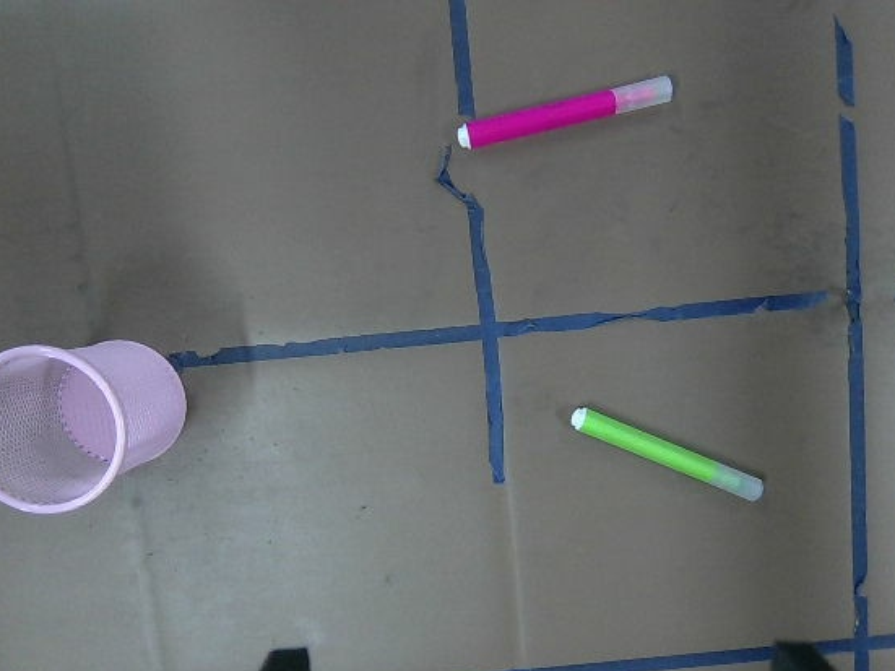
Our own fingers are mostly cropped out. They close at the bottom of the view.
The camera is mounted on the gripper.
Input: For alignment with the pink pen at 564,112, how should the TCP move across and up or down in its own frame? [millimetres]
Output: Shift 38 mm right and 200 mm up.
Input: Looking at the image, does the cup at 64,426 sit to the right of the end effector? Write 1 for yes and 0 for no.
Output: 0
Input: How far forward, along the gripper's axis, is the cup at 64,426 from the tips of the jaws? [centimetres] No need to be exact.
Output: About 32 cm, forward only.
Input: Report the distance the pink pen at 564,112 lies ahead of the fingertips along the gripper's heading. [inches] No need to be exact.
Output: About 13 in along the axis.
